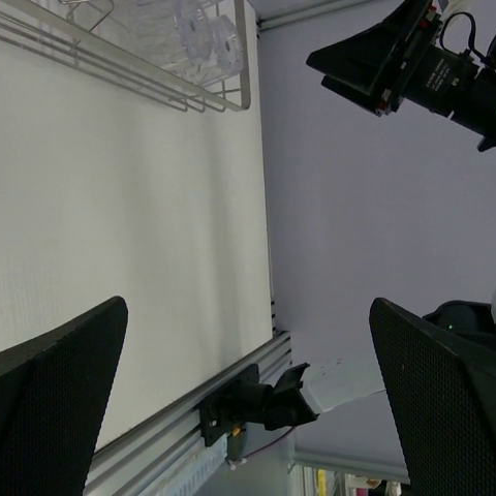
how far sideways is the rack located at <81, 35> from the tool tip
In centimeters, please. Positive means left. 15.4
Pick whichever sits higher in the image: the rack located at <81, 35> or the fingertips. the rack located at <81, 35>
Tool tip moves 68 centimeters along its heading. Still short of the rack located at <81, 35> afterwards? nope
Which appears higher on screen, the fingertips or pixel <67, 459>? the fingertips
